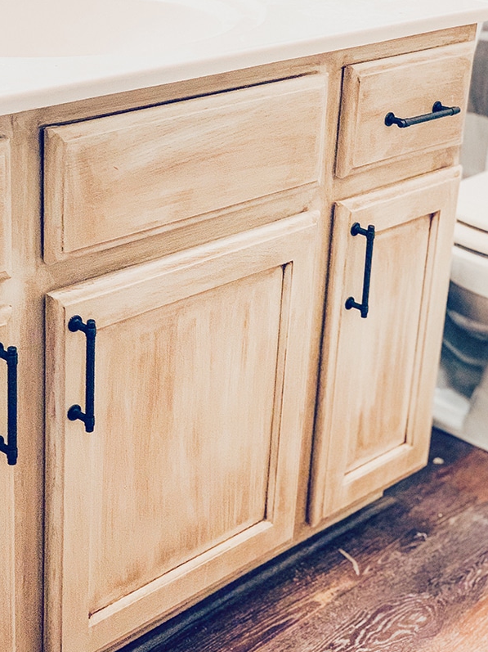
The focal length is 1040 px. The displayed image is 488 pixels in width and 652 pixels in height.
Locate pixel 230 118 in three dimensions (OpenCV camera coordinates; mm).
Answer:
(-15, -230, 1143)

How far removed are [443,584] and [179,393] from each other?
0.62m

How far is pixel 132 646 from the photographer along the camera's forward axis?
1420 mm

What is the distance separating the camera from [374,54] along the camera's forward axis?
1.30 metres

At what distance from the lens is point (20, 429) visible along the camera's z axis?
1087 millimetres

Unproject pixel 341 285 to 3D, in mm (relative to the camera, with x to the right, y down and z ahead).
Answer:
(130, -55, 1393)

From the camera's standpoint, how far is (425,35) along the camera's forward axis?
53.4 inches

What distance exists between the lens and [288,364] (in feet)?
4.45

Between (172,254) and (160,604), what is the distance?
1.52ft

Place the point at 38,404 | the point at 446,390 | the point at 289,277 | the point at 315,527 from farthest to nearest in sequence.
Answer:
the point at 446,390, the point at 315,527, the point at 289,277, the point at 38,404

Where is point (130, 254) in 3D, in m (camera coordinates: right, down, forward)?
(-0.12, -0.08, 1.12)

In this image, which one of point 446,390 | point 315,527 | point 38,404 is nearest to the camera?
point 38,404

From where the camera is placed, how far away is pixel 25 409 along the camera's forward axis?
109cm

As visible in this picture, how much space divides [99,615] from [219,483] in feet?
0.72

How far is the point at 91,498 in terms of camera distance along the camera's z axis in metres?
1.18

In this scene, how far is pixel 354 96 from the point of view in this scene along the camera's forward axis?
1.29 meters

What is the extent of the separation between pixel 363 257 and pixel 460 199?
0.47 meters

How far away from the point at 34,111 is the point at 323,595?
899mm

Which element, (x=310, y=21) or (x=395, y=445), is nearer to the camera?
(x=310, y=21)

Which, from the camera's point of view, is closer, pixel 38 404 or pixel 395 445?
pixel 38 404

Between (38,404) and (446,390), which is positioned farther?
(446,390)

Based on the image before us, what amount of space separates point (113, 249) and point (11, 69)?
0.22 m

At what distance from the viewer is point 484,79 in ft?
7.01
